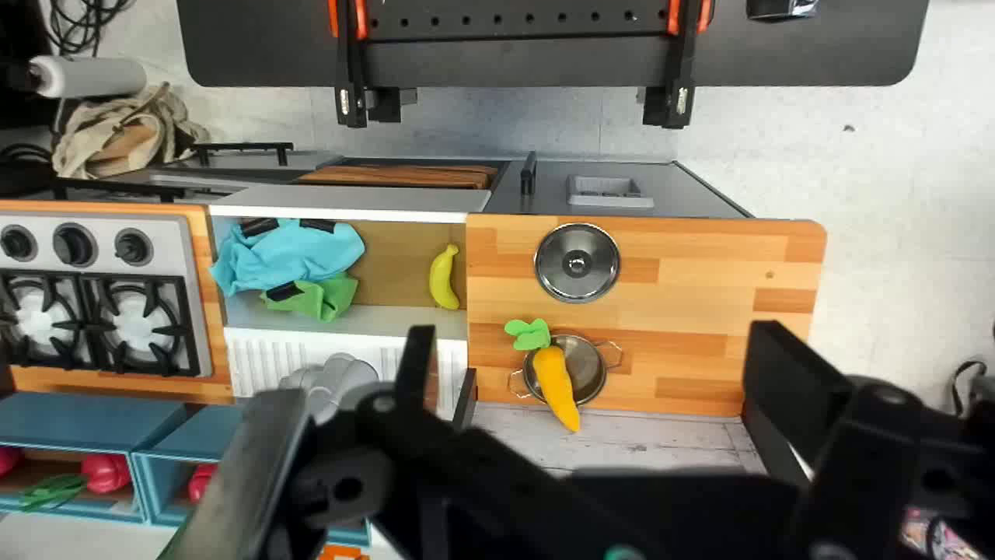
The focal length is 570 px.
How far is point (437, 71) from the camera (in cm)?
47.7
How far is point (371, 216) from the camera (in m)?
0.69
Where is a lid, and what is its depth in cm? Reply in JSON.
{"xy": [577, 263], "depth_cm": 64.6}
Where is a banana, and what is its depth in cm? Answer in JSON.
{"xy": [443, 278], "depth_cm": 75.6}
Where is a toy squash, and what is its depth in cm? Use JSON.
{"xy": [556, 381], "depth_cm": 65.0}
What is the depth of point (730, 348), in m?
0.66
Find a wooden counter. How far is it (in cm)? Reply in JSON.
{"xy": [684, 303], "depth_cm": 65.0}
